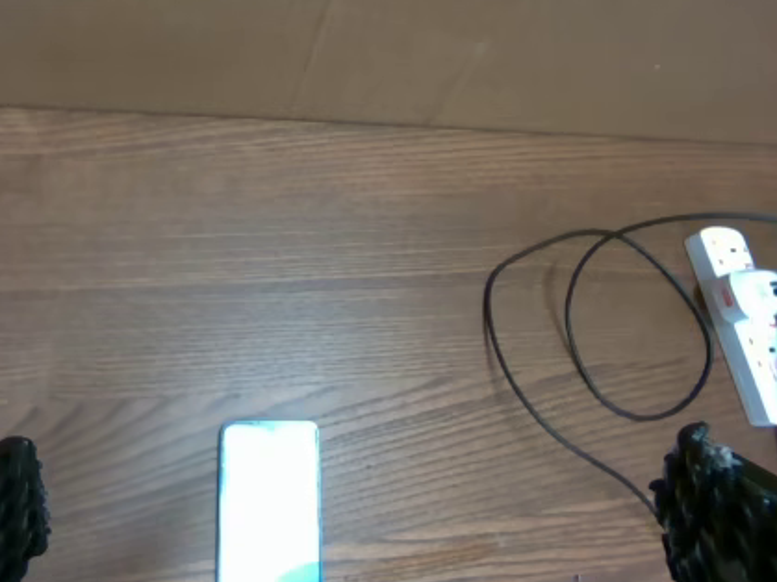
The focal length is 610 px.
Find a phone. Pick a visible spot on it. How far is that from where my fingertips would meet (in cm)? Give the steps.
Where the fingertips would meet: at (329, 472), depth ≈ 9.5 cm
Phone: at (269, 460), depth ≈ 45.9 cm
Ahead = object depth − fingertip depth = 45.9 − 9.5 = 36.4 cm
Right of the fingertips ≈ -4.9 cm
Down from the fingertips ≈ 12.0 cm
Straight-line distance = √(ahead² + right² + down²) = √(36.4² + (-4.9)² + 12.0²) = 38.6 cm
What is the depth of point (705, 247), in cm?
63.7
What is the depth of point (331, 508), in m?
0.47
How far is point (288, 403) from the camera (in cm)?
48.7
